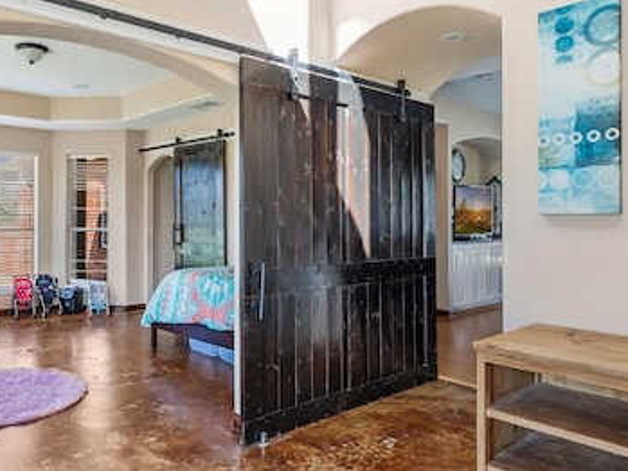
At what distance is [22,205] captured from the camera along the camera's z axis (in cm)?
673

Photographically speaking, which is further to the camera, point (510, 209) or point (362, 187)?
point (362, 187)

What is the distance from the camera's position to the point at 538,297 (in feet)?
9.73

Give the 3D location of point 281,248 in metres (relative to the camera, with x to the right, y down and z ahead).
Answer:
(-0.23, 0.08, 3.25)

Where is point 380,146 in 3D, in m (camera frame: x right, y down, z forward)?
(0.47, -0.69, 3.99)

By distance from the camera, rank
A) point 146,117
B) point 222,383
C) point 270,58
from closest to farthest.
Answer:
point 270,58 → point 222,383 → point 146,117

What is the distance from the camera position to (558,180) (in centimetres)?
283

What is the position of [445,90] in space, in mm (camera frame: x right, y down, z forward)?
(1704, -1986, 7211)

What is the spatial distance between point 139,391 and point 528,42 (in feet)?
11.7

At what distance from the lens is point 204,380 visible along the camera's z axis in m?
4.31

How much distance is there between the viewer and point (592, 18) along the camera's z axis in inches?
107

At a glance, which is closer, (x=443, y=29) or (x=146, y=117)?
(x=443, y=29)

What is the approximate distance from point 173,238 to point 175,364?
9.56 ft

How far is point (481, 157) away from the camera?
9524mm

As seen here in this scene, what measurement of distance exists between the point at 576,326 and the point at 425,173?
190 centimetres

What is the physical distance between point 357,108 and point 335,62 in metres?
0.41

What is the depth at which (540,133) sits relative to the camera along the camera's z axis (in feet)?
9.40

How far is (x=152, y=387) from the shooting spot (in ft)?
13.2

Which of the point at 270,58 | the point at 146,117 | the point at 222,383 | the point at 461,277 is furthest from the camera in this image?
the point at 461,277

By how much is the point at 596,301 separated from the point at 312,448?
1729 millimetres

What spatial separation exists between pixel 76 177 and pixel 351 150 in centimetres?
510

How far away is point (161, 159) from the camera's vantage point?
7.24m

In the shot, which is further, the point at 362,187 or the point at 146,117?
the point at 146,117
